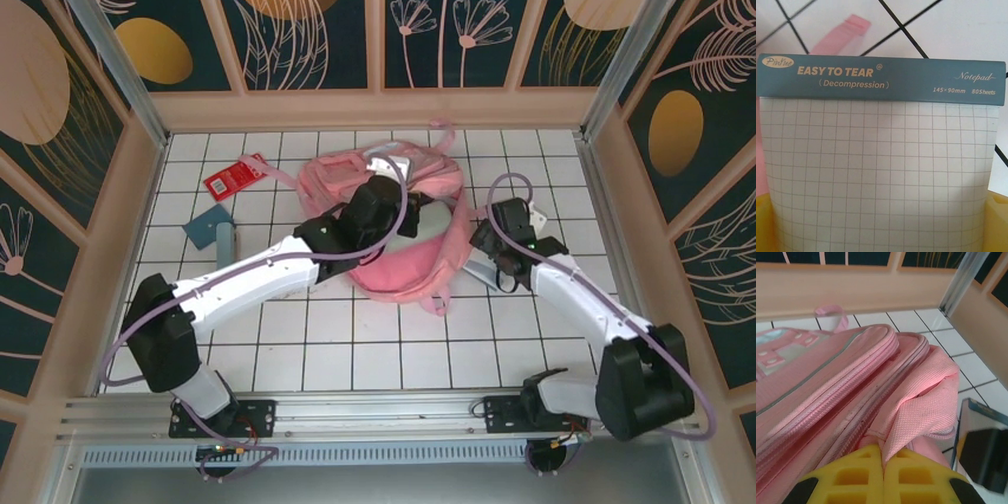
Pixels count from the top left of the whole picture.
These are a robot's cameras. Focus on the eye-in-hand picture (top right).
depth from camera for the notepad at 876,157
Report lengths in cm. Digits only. 7.3
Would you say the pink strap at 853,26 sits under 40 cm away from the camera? Yes
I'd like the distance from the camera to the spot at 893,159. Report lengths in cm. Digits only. 7.3
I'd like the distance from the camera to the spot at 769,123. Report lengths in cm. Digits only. 7.4
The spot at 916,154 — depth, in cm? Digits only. 7.4
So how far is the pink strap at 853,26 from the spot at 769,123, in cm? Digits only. 18.9
